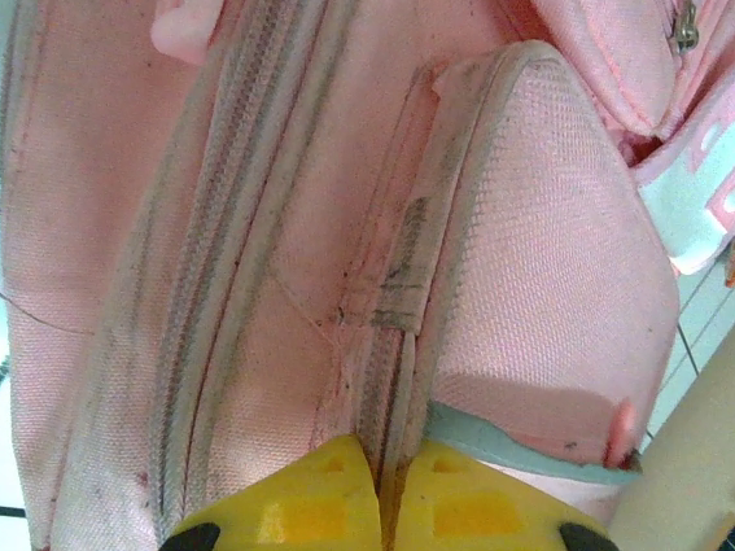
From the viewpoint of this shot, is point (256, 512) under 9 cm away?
yes
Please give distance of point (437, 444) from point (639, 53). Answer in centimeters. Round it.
13 cm
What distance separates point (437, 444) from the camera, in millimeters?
87 mm
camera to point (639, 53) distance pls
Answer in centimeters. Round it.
15 cm
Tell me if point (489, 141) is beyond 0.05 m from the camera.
yes
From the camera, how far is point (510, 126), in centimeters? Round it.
10 cm
